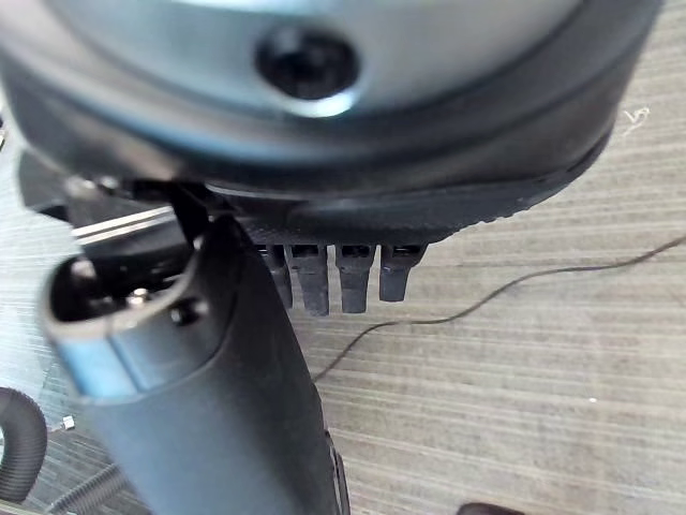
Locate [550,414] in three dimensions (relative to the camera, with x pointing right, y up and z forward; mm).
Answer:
(299, -208, 465)

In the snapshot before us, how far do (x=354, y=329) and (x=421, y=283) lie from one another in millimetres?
154

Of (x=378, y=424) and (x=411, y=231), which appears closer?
(x=411, y=231)

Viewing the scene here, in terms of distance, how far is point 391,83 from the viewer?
0.046 meters

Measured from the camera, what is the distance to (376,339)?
59.2 centimetres

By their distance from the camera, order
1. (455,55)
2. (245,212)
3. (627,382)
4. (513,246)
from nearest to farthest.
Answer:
(455,55), (245,212), (627,382), (513,246)

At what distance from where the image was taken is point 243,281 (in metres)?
0.063

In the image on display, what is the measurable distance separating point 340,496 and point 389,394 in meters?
0.466

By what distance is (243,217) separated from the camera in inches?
2.84

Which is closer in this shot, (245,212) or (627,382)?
(245,212)

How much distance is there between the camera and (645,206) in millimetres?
489

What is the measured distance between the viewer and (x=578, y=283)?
498mm

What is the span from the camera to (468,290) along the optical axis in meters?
0.556

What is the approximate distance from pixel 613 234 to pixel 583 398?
0.252 metres

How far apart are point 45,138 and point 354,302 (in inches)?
5.64

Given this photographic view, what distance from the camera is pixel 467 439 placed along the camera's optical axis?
1.612ft

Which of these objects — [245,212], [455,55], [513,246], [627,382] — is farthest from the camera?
[513,246]

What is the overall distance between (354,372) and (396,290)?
46.7 cm

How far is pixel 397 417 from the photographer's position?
0.537 meters

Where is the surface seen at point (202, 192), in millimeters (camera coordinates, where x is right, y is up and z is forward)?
(-27, 15, 62)

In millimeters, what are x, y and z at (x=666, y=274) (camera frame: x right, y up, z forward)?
(465, -7, 461)

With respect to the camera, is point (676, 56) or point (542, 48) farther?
point (676, 56)

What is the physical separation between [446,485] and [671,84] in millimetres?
729
